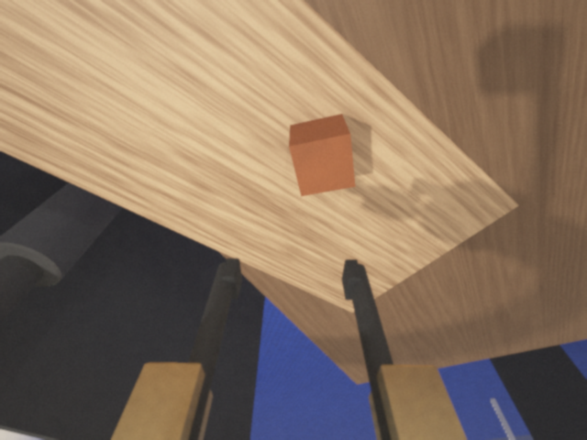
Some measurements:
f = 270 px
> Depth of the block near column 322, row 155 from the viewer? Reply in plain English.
Relative to the camera, the block near column 322, row 155 sits at a depth of 228 mm.
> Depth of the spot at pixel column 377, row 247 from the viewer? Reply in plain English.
Relative to the camera, the spot at pixel column 377, row 247 sits at a depth of 368 mm.
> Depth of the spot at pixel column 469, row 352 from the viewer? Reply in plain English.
Relative to the camera, the spot at pixel column 469, row 352 sits at a depth of 556 mm.
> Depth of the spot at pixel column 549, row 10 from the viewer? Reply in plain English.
Relative to the camera, the spot at pixel column 549, row 10 sits at a depth of 207 mm.
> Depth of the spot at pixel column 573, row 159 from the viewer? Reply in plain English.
Relative to the camera, the spot at pixel column 573, row 159 sits at a depth of 284 mm.
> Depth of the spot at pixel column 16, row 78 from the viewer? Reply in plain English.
Relative to the camera, the spot at pixel column 16, row 78 sits at a depth of 239 mm.
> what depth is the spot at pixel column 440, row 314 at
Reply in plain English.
Along the camera's viewing axis, the spot at pixel column 440, row 314 is 470 mm out.
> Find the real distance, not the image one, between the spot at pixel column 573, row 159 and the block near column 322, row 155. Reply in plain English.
The distance from the spot at pixel column 573, row 159 to the block near column 322, row 155 is 278 mm.
